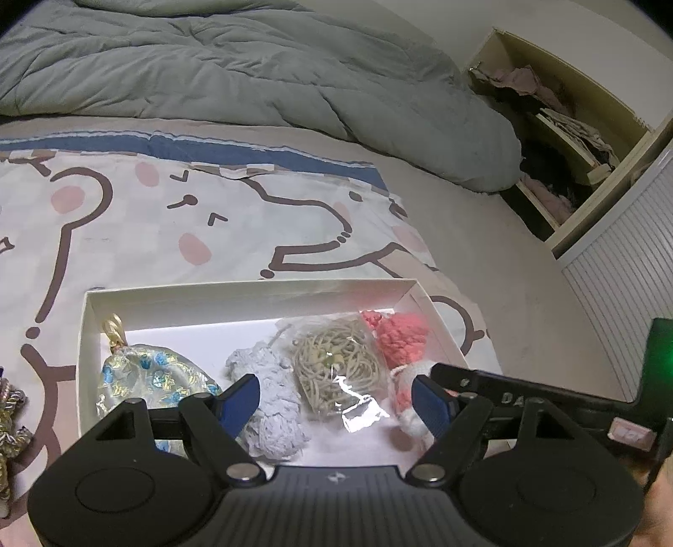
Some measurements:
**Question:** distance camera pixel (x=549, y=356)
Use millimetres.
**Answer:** 517mm

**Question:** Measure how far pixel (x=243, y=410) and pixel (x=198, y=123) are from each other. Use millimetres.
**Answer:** 527mm

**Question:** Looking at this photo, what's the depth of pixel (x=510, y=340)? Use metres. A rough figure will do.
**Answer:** 0.48m

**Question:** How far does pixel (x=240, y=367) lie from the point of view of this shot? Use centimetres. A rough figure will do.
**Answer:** 20cm

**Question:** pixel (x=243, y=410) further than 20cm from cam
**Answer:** No

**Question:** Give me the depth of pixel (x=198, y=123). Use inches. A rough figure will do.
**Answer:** 17in

